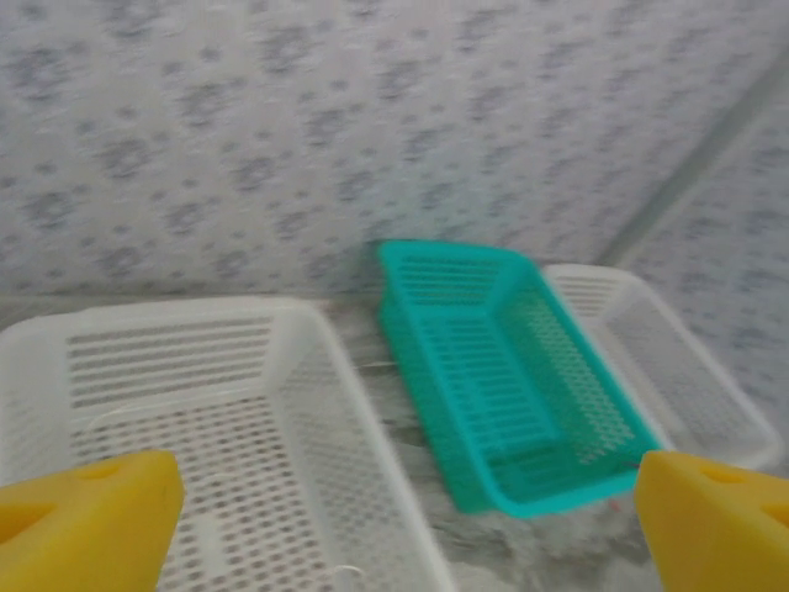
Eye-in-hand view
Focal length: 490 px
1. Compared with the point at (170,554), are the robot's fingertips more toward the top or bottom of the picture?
top
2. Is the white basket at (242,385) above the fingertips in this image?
yes
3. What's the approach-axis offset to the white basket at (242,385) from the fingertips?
336 mm
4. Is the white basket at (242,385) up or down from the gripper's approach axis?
down
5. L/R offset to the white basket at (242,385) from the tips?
left: 167 mm
